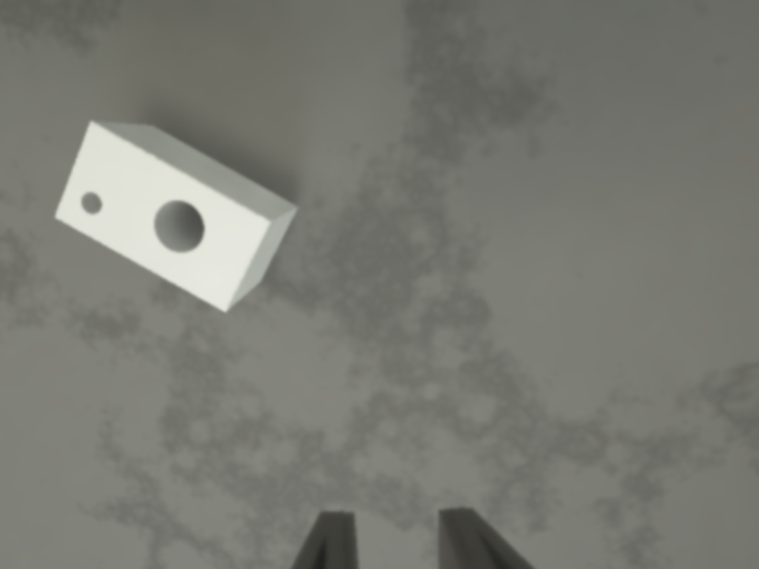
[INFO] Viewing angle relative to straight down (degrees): 14°
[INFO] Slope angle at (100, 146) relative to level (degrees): 0°
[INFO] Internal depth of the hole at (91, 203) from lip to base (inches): 0.4 in
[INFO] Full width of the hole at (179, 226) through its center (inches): 0.7 in
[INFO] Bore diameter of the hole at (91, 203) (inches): 0.3 in
